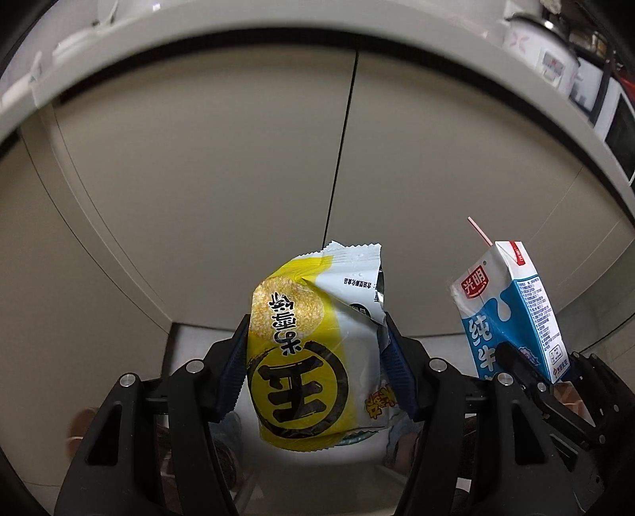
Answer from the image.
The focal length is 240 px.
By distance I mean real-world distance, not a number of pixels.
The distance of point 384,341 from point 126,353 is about 60.5 cm.
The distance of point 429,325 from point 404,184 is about 51.6 cm.
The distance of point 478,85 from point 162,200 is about 39.5 cm.
